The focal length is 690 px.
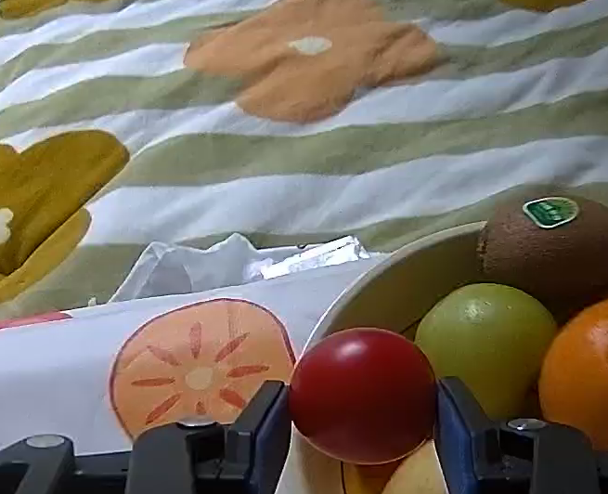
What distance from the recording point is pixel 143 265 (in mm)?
450

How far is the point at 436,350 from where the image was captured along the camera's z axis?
24.1cm

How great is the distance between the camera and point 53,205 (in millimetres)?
638

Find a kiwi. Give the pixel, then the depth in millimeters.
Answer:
(553,247), 247 millimeters

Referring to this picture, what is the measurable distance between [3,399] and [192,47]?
1.981ft

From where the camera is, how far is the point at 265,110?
0.709 metres

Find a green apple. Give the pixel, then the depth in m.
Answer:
[485,340], 0.234 m

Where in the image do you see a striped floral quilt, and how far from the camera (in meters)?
(284, 61), 0.767 meters

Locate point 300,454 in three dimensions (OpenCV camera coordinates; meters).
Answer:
(-0.002, 0.069, 0.225)

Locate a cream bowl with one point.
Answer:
[377,279]

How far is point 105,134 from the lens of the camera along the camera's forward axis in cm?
69.8

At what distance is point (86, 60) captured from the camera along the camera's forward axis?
2.652 feet

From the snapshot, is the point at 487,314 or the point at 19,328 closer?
the point at 487,314

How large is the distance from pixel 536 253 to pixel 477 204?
0.354 meters

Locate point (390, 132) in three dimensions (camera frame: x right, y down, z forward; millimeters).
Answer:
(85, -114, 682)

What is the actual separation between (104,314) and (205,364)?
64 millimetres

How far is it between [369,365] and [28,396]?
0.671 ft

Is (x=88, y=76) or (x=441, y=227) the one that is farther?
(x=88, y=76)

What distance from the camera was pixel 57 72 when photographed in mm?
797

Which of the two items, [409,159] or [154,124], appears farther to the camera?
[154,124]

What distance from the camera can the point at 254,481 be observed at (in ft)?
0.357

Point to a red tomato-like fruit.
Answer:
(363, 391)
